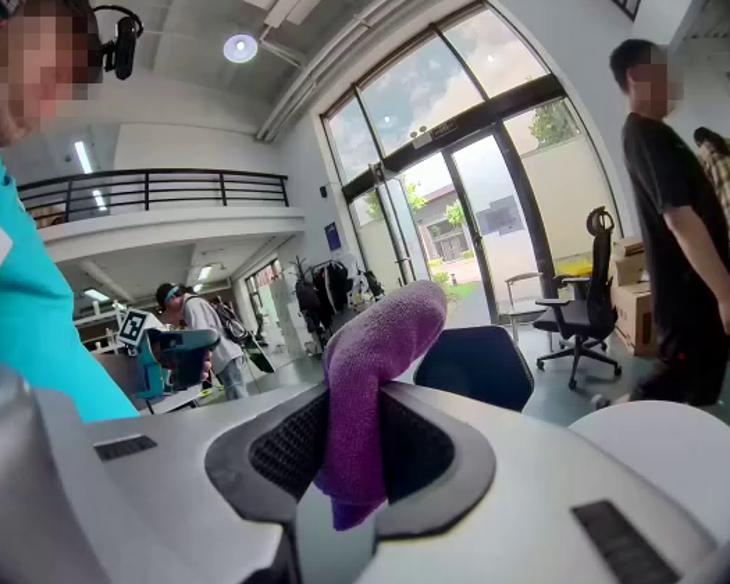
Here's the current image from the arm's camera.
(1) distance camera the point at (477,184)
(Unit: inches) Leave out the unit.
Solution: 88.8
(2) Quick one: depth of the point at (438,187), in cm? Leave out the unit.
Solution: 259.6
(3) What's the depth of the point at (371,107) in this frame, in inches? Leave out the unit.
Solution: 109.6
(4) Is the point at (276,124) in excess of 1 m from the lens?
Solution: Yes
